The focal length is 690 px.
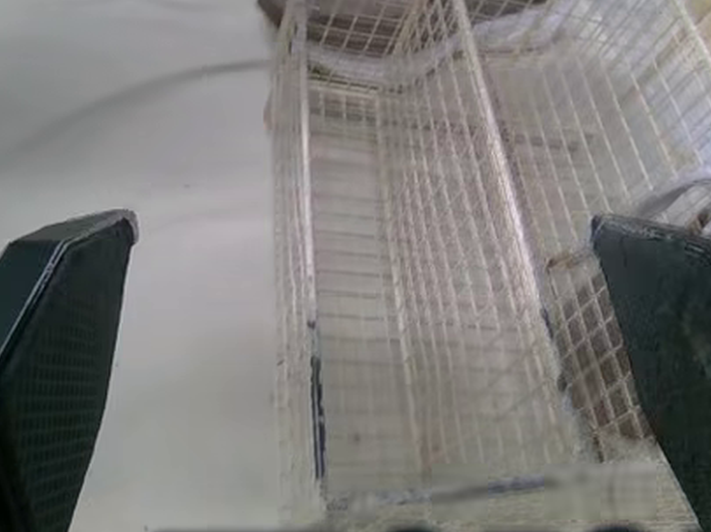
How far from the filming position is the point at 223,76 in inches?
15.99

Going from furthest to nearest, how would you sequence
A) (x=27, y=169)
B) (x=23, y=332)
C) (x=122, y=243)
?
(x=27, y=169), (x=122, y=243), (x=23, y=332)

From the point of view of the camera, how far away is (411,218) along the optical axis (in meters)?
0.387

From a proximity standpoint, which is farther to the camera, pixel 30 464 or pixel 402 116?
pixel 402 116

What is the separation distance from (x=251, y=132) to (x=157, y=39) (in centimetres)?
8.9

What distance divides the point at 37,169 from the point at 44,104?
45 mm

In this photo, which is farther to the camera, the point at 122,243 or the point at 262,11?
the point at 262,11

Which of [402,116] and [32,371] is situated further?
[402,116]

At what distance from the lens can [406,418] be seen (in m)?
0.324

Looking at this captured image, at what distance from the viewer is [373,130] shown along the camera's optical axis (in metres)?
0.415

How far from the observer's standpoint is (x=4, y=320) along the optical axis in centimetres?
6.5

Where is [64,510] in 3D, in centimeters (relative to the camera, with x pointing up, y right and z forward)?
(-2.6, -3.2, 7.5)

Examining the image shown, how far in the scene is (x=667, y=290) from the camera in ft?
0.278

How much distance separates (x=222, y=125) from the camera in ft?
1.272

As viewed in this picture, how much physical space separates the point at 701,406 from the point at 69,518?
7.1cm

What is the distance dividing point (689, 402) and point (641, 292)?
0.016 metres

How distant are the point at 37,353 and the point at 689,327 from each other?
7.1cm

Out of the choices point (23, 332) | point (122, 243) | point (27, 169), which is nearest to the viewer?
point (23, 332)

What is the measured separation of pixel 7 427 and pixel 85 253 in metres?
0.024

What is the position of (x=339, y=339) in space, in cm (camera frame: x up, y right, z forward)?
(-3.5, -0.8, 33.7)

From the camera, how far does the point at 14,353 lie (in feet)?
0.204

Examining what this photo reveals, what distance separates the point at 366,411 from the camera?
12.62 inches

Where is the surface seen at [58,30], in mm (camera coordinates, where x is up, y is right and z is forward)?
(140, -177, 389)
